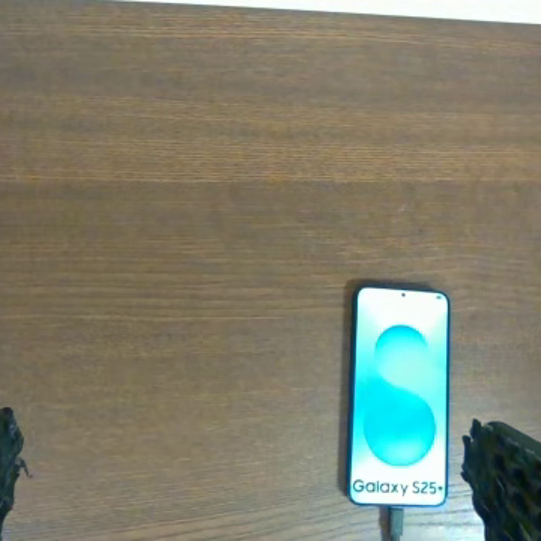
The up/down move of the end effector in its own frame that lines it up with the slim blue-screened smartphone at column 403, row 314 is 4.8 inches down.
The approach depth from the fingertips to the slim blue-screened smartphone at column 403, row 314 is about 9.8 inches.
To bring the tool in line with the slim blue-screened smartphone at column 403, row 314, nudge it right.
